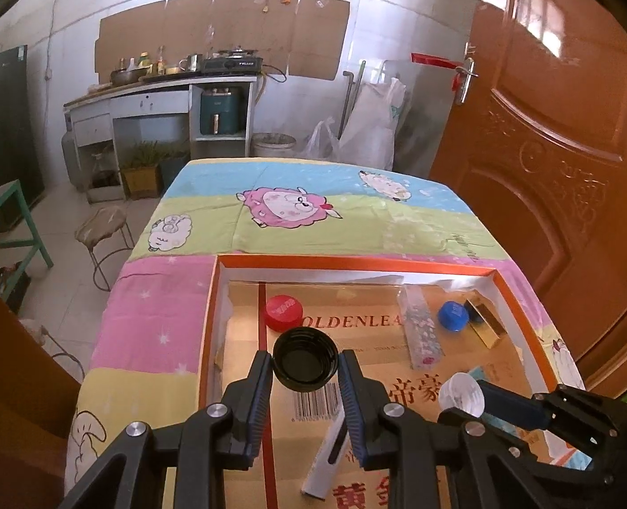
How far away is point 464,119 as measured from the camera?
750 mm

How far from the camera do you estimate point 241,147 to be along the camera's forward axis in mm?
1482

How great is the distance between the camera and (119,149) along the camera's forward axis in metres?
1.279

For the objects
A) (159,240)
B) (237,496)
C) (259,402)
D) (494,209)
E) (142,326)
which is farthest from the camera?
(494,209)

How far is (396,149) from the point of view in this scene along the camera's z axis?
1.464 metres

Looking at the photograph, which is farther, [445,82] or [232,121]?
[232,121]

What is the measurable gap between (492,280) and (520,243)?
454mm

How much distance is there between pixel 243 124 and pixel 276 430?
161.7 centimetres

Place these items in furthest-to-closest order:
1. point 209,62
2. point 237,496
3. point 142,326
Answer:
1. point 209,62
2. point 142,326
3. point 237,496

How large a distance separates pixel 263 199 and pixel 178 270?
161 millimetres

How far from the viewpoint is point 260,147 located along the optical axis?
155.7cm

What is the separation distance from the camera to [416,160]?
138.2 cm

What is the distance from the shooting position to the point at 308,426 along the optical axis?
0.482 ft

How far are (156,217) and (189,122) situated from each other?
52.18 inches

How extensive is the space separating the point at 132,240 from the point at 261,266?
50.53 inches

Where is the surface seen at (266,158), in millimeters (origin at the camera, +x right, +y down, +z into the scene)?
(-85, -177, 477)

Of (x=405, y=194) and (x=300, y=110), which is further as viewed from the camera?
(x=300, y=110)

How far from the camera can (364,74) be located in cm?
162.6

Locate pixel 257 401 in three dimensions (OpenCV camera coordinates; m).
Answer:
(-0.019, 0.048, 0.080)

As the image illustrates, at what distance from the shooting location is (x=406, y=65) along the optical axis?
152.5 centimetres

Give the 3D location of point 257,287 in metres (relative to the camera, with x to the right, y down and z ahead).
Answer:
(-0.048, 0.028, 0.231)

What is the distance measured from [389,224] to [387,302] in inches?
5.74

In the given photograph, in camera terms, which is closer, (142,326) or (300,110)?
(142,326)
